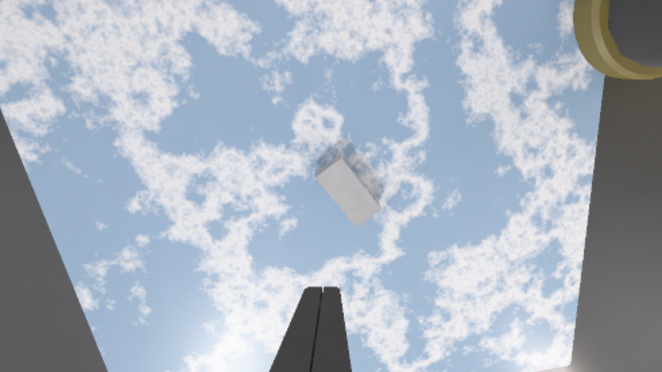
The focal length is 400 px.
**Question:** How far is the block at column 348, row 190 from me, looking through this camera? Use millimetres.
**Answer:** 252mm.

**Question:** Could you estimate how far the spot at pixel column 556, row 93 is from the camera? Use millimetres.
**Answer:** 251mm.

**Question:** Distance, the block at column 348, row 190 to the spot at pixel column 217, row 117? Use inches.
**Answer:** 3.5in.

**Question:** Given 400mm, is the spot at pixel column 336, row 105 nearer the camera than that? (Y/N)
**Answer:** Y.

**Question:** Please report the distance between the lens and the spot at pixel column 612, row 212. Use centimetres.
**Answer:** 28.2cm.

